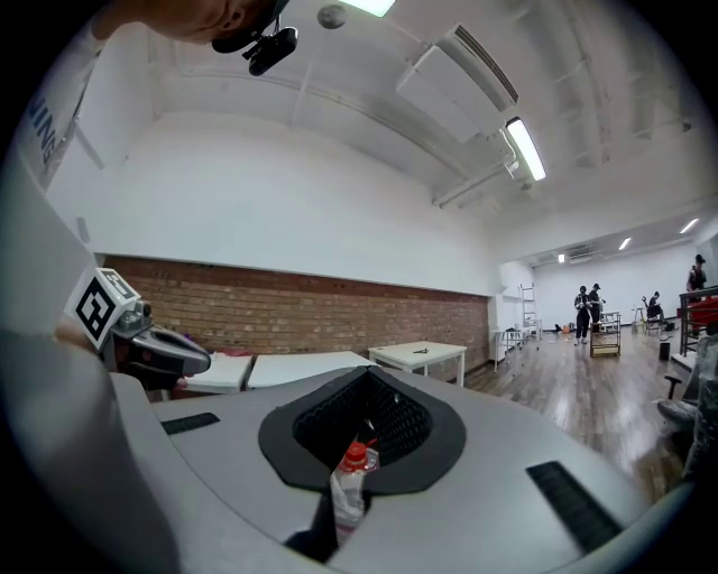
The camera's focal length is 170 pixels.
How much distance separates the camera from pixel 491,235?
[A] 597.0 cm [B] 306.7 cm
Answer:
B
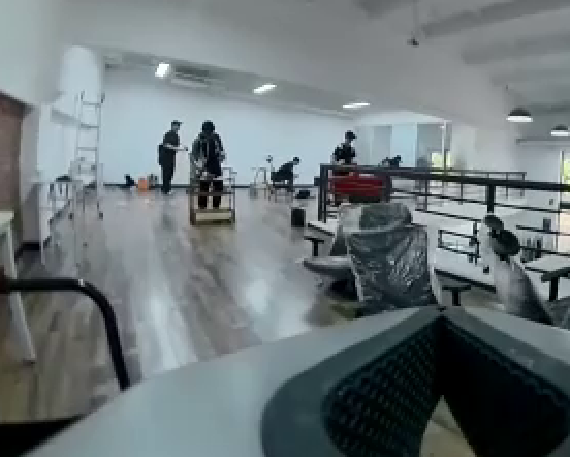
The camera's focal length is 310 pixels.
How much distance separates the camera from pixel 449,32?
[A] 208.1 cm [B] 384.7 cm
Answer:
B
